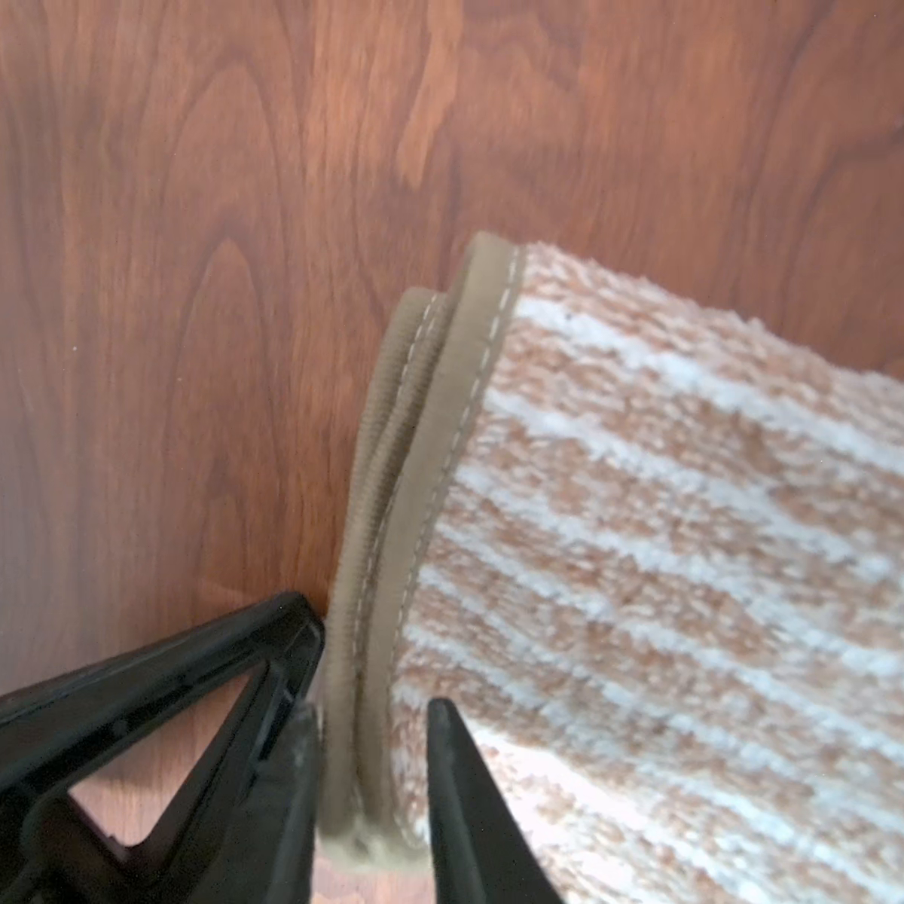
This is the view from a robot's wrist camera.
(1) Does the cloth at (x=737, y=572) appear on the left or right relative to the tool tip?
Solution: right
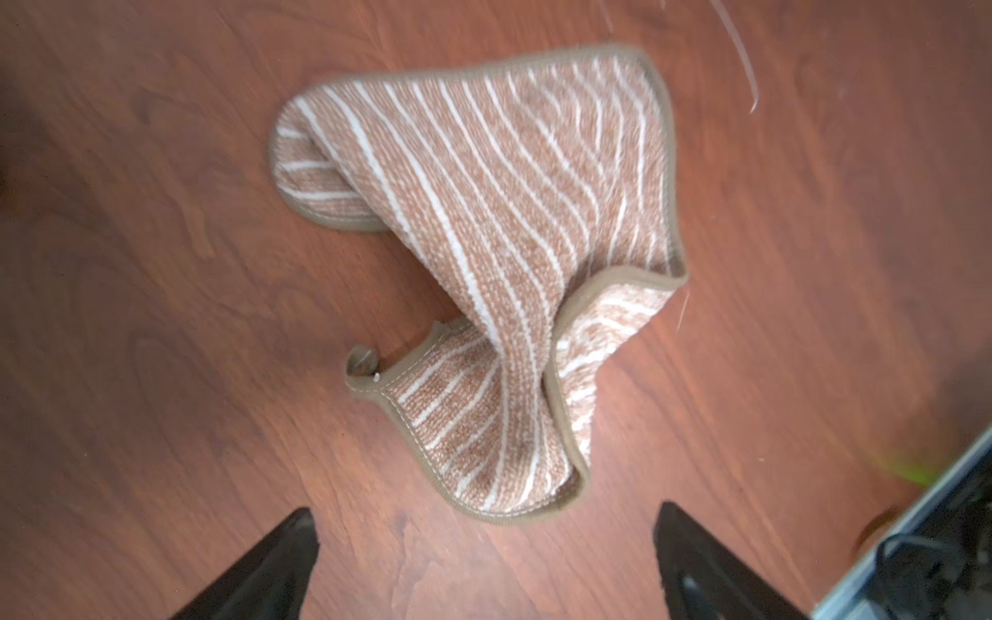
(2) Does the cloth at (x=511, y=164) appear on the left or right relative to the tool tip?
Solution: right
